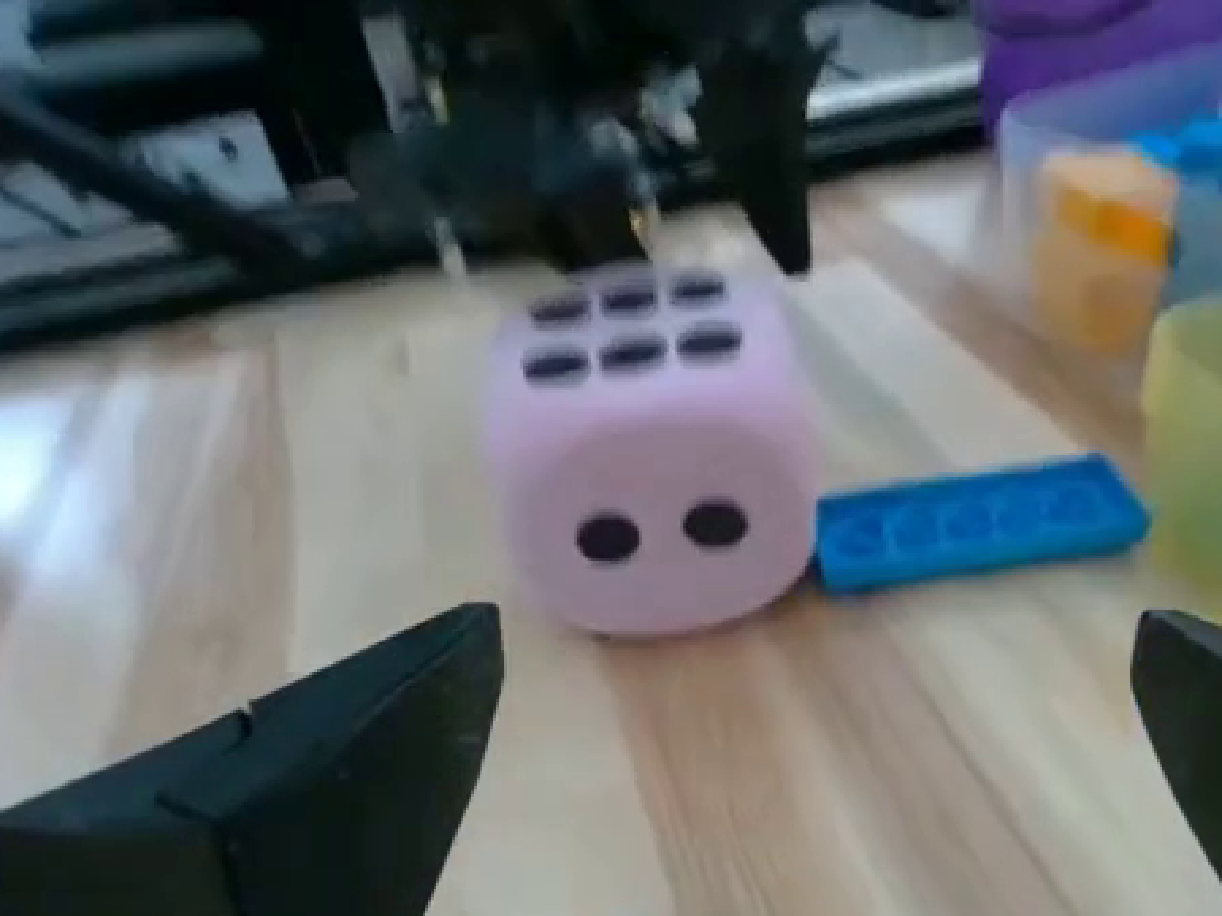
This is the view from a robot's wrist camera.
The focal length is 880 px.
(1) 13 centimeters of clearance, enough for the pink die? (Y/N)
Solution: Y
(2) What depth would a depth sensor at the camera report for the pink die in centimetres?
Solution: 20.7 centimeters
